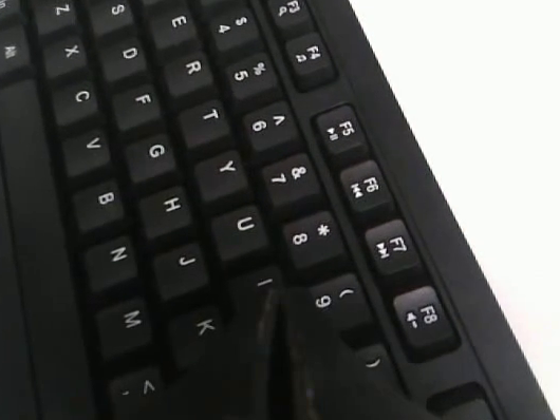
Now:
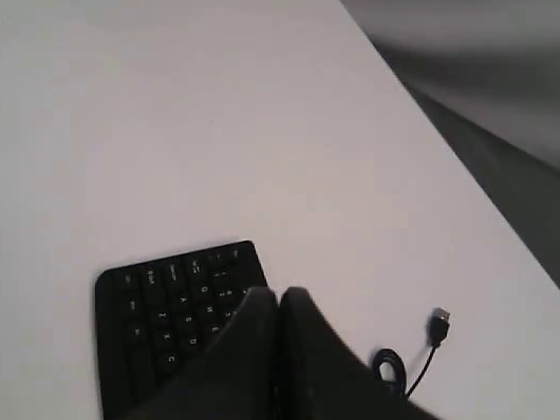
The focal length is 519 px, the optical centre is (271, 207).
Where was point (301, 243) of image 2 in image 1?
out of view
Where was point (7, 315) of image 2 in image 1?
out of view
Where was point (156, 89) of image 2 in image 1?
out of view
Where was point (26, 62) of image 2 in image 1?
out of view
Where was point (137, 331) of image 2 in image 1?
[14, 55]
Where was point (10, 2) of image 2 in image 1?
out of view
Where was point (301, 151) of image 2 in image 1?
out of view
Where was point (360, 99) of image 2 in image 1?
out of view
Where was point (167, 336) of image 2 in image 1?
[76, 55]
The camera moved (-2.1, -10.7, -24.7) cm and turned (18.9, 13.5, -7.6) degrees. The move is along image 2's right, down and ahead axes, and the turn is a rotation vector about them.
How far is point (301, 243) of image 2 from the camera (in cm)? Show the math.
In image 1: out of view, so can't triangulate
Depth: about 50.8 cm
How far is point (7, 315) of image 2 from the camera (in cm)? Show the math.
In image 1: out of view, so can't triangulate
Depth: about 42.4 cm
